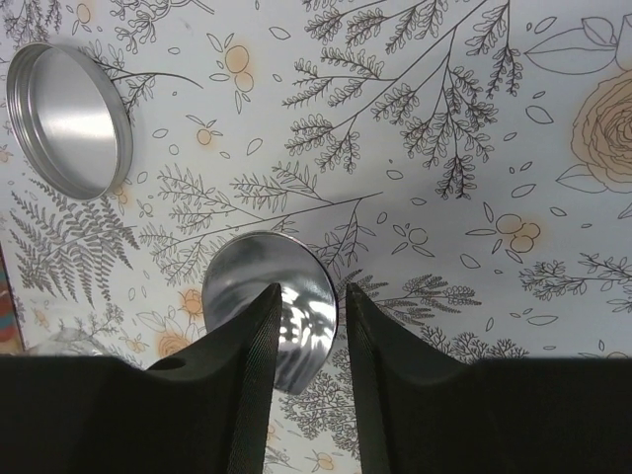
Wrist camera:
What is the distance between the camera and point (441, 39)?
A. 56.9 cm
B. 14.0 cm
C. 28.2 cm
B
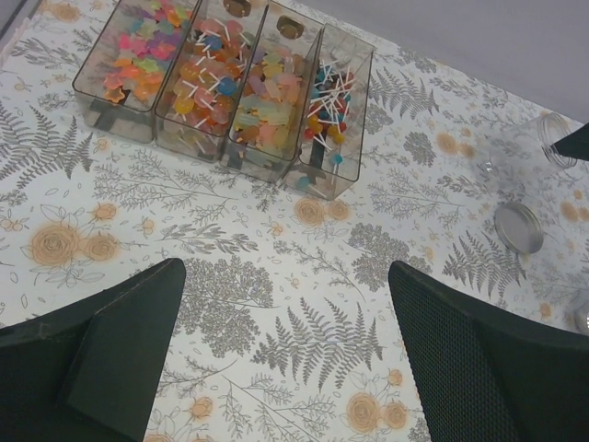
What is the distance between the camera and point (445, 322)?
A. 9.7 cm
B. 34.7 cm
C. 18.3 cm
A
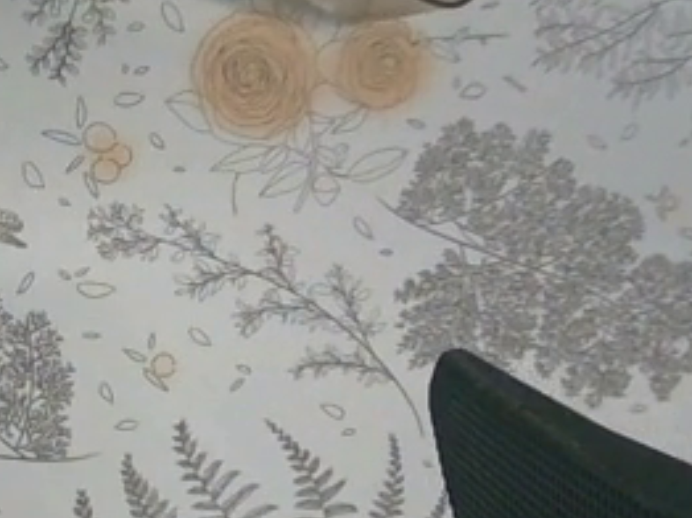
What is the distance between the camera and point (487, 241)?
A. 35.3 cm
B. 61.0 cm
A
